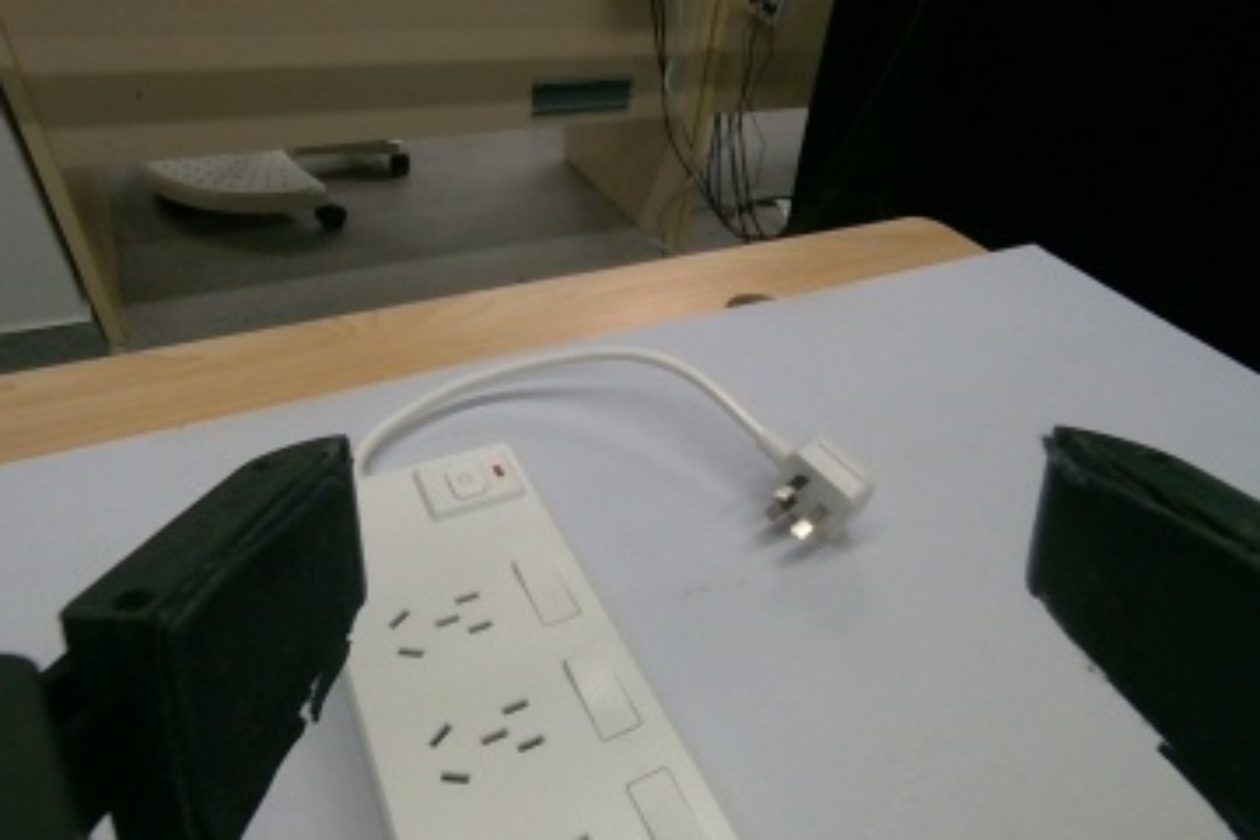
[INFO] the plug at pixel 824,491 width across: 4 cm
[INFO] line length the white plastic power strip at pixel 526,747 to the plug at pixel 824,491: 16 cm
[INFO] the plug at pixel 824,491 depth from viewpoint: 31 cm
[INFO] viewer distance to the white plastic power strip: 22 cm
